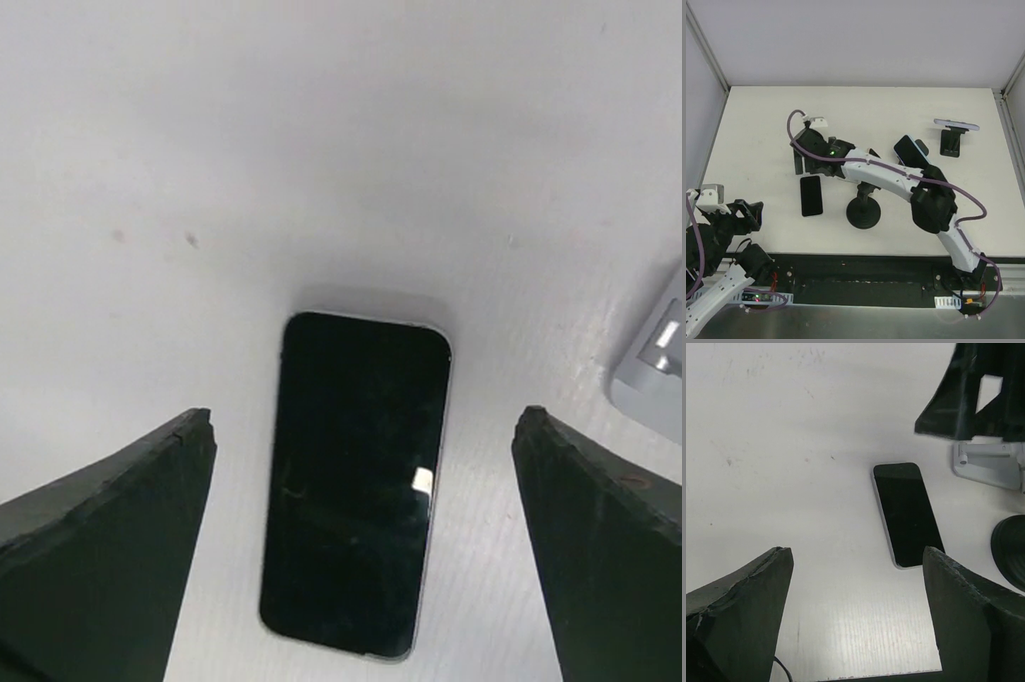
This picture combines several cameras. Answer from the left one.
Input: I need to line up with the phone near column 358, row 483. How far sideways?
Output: Left by 4 mm
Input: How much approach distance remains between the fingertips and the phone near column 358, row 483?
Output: 36 mm
